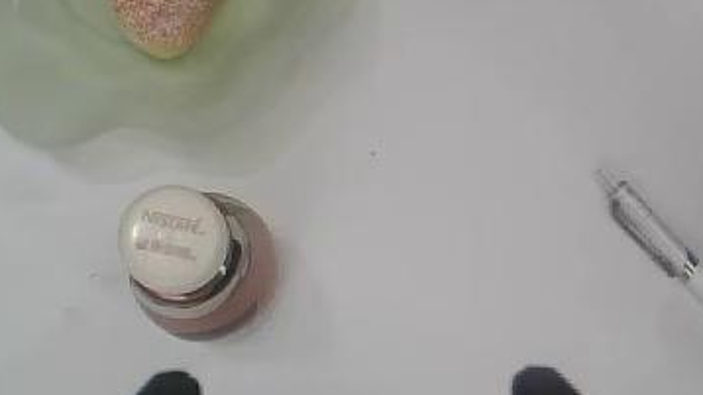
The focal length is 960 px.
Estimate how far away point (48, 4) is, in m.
0.467
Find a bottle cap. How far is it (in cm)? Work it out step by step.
Position in the image: (173, 234)
Edges: (174, 187), (174, 297)
Apparent span = 297 - 187 = 110 px
Actual span ≈ 3.3 cm
Depth = focal length * actual span / apparent span = 960 * 3.3 / 110 = 28.8 cm
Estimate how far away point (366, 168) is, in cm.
46.2
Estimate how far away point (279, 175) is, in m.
0.461
